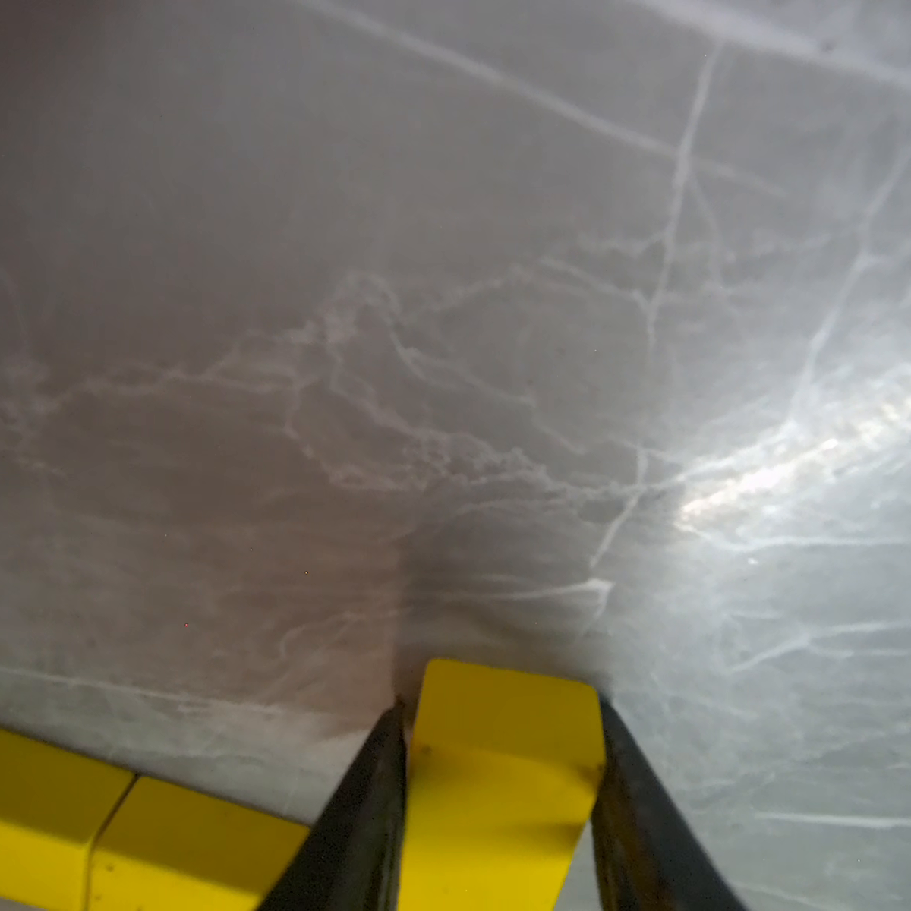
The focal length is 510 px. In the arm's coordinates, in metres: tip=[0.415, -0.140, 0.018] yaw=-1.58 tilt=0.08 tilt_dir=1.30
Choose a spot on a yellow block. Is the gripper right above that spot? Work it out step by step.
Yellow block: pixel (499, 789)
Where the gripper would land: (502, 736)
Offset right in the picture ≈ 0.001 m
Offset up in the picture ≈ 0.003 m
Picture right, in the arm's axes = (cos(yaw), sin(yaw)) = (cos(-1.58), sin(-1.58)) = (-0.009, -1.000)
Picture up, in the arm's axes = (-sin(yaw), cos(yaw)) = (1.000, -0.009)
Move = offset right × picture right + offset up × picture up = 0.001 × (-0.009, -1.000) + 0.003 × (1.000, -0.009) = (0.003, -0.001) m
Target = tip + move = (0.415, -0.140) + (0.003, -0.001) = (0.418, -0.141) m
Distance to move = √(0.003² + (-0.001)²) = 0.003 m
Lined up (within 0.02 m)? 0.003 < 0.02, so yes
